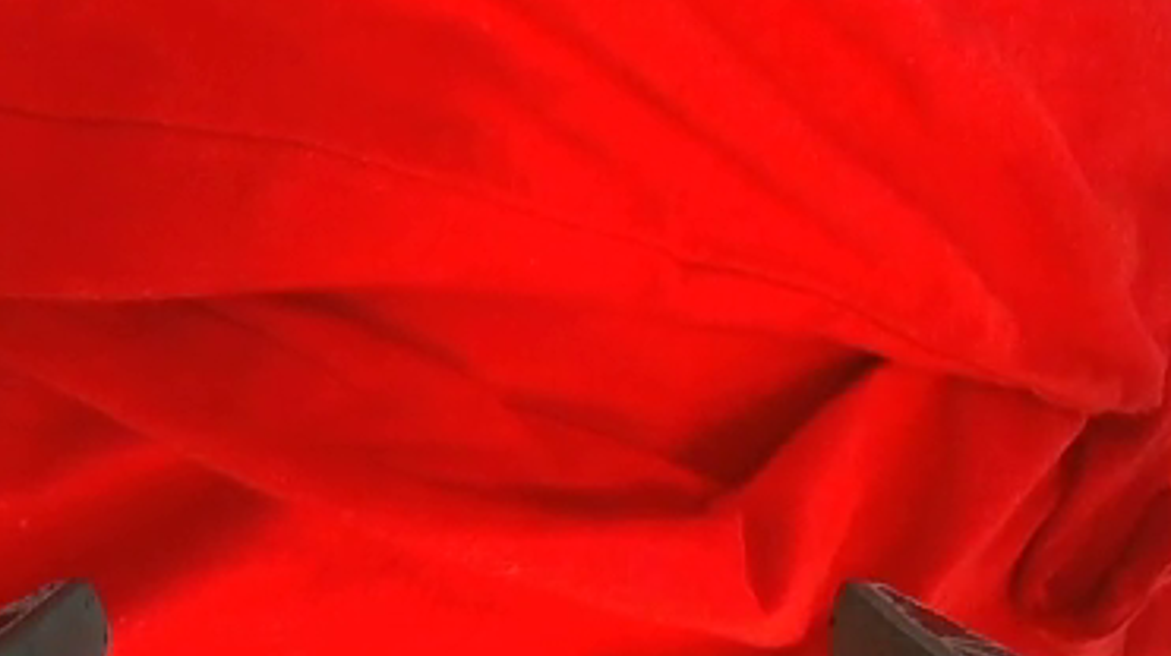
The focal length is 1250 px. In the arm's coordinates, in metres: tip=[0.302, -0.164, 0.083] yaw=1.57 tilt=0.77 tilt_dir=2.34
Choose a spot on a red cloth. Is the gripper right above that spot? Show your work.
Red cloth: pixel (437, 190)
Going straight down, the gripper lands at: (243, 483)
Error right in the image ≈ 0.037 m
Error up in the image ≈ 0.041 m
Image right, in the arm's axes = (cos(yaw), sin(yaw)) = (cos(1.57), sin(1.57)) = (0.001, 1.000)
Image up, in the arm's axes = (-sin(yaw), cos(yaw)) = (-1.000, 0.001)
Move = error right × image right + error up × image up = 0.037 × (0.001, 1.000) + 0.041 × (-1.000, 0.001) = (-0.041, 0.037) m
Target = tip + move = (0.302, -0.164) + (-0.041, 0.037) = (0.261, -0.127) m
Length of the move = √((-0.041)² + 0.037²) = 0.055 m
Lined up (within 0.02 m)? 0.055 ≥ 0.02, so no
